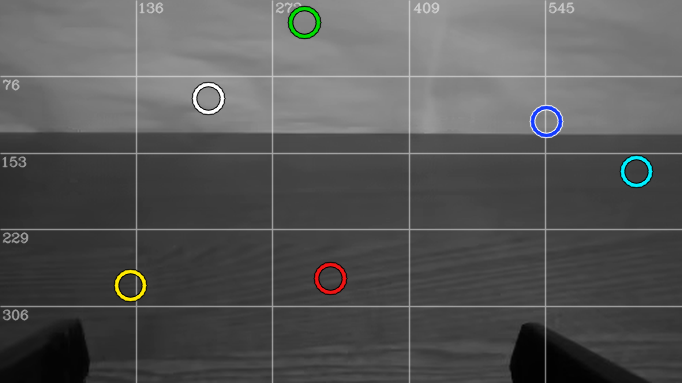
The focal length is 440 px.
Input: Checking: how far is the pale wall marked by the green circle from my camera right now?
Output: 572 millimetres
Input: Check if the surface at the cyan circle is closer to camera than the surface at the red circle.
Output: no
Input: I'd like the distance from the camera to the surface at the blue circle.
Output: 715 millimetres
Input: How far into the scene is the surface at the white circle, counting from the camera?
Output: 598 millimetres
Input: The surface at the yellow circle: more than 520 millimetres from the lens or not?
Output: no
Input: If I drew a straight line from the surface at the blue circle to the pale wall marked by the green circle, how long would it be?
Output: 406 millimetres
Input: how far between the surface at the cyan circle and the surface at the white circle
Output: 588 millimetres
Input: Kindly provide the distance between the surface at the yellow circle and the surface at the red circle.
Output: 166 millimetres
